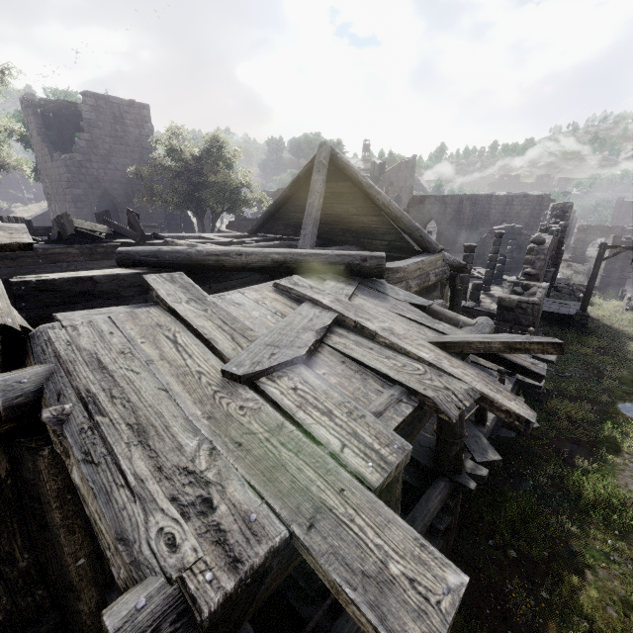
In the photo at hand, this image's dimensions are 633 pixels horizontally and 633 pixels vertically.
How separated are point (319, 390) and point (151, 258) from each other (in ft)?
15.2

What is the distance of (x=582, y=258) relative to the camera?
55.8 m

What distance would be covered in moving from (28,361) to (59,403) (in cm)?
77

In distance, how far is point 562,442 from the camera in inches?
360

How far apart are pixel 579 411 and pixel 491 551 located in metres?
6.89

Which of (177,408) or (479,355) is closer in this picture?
(177,408)

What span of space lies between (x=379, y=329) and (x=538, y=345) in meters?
1.57

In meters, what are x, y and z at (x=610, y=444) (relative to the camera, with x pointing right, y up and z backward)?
(8.32, -3.62, -8.95)

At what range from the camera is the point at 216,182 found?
62.1 feet

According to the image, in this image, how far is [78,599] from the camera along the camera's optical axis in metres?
3.26

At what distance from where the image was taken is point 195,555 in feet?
4.64

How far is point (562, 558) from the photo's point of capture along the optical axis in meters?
6.17

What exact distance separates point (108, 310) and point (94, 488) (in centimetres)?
208

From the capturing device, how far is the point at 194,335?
9.82 feet

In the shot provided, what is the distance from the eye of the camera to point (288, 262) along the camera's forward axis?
541 centimetres

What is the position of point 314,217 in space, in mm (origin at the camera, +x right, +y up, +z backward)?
(-68, 2736, -8711)

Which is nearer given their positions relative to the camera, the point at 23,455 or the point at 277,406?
the point at 277,406

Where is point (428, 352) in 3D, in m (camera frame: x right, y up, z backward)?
(1.18, -0.38, -3.32)

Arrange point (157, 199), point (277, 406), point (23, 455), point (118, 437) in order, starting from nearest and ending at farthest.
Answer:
point (118, 437), point (277, 406), point (23, 455), point (157, 199)

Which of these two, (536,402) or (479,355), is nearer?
(479,355)

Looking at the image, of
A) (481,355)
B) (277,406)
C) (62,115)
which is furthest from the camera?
(62,115)

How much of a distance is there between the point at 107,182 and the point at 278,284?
23945 mm

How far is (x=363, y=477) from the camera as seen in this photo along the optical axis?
1.94m
